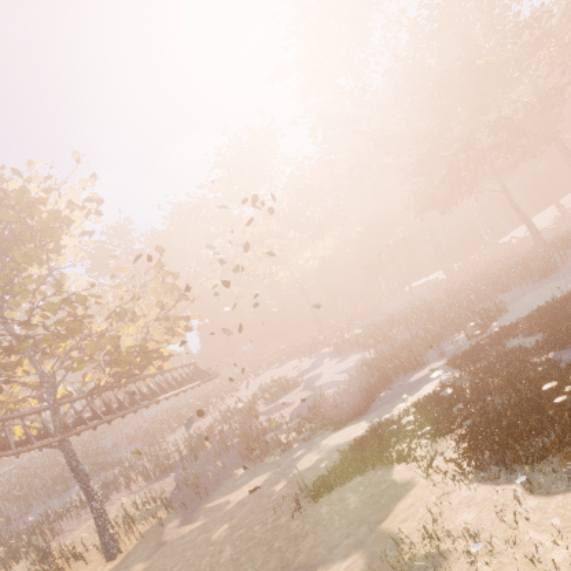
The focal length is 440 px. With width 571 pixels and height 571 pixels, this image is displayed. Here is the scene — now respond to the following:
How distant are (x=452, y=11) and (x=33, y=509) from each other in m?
62.7

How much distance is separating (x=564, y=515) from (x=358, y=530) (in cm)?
565

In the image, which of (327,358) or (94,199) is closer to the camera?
(94,199)

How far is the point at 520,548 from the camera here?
6.49 metres

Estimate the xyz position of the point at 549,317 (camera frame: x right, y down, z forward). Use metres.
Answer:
(11.98, 1.48, 18.99)

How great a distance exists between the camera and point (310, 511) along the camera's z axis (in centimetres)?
1351

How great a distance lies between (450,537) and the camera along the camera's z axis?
804 cm

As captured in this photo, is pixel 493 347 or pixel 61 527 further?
pixel 61 527

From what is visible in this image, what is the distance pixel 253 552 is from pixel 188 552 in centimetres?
512

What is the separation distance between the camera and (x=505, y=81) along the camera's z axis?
43727mm

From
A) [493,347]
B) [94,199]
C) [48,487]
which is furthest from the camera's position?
[48,487]

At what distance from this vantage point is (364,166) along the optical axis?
50297mm

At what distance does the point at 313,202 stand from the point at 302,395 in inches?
994

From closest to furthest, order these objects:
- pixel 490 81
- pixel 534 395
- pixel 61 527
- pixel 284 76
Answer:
pixel 534 395 → pixel 61 527 → pixel 490 81 → pixel 284 76

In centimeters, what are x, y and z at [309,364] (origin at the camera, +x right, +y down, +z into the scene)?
(252, 796, 4337)

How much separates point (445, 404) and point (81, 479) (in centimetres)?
1848

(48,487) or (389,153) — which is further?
(389,153)

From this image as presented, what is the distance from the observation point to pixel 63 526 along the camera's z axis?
97.4 feet

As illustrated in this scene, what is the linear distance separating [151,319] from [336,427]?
1146 cm

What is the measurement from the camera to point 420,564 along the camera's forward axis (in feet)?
26.1

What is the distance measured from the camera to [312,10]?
56.8 meters

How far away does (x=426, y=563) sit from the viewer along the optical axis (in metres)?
7.86

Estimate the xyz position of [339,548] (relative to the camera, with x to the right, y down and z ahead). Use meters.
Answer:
(1.39, 6.64, 10.62)
